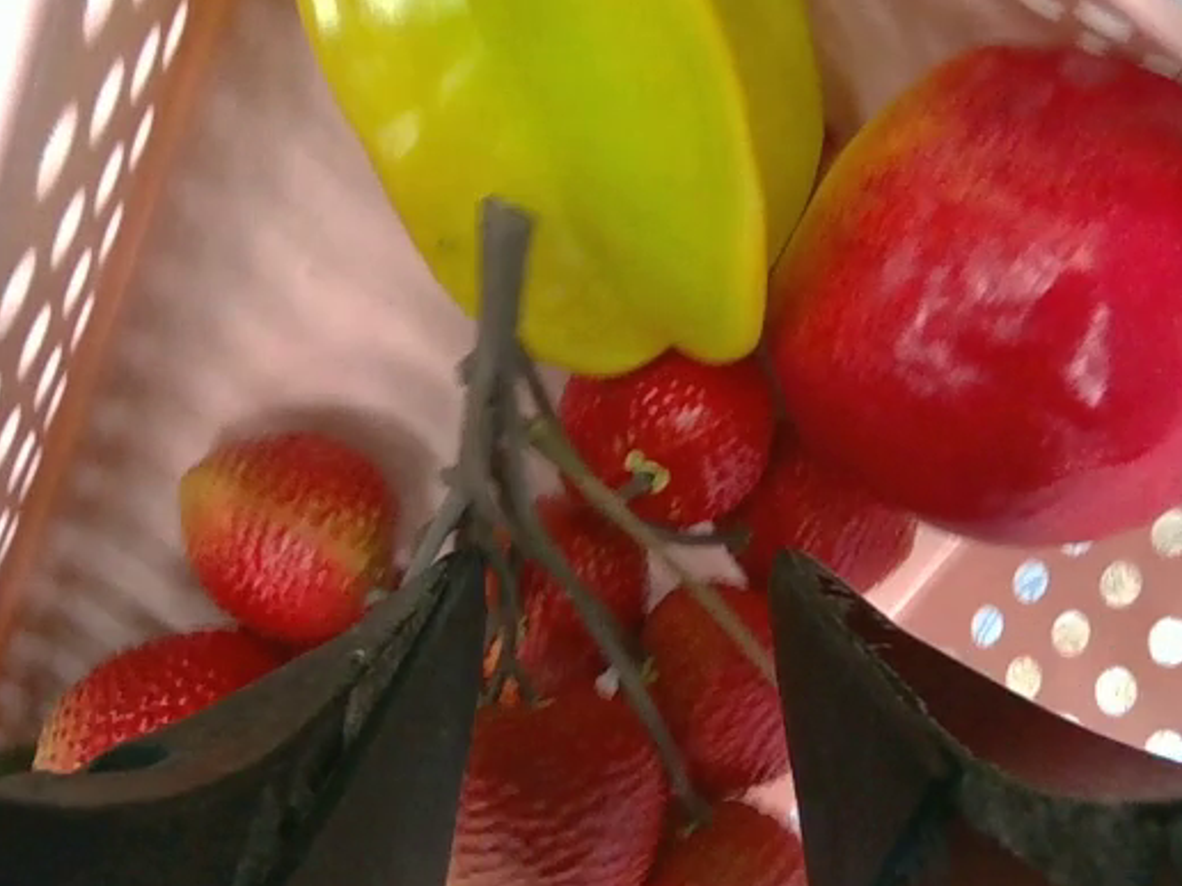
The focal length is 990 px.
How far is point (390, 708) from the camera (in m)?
0.089
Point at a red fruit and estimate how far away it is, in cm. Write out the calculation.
Location: (1043, 280)
Opposite edges: (937, 522), (1160, 75)
Size in the image = √((1160 - 937)² + (522 - 75)²) = 500 px
Physical size ≈ 6.6 cm
Depth = focal length × physical size / size in the image = 990 × 6.6 / 500 = 13.1 cm
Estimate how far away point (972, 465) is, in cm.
13.3
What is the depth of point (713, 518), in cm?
16.6
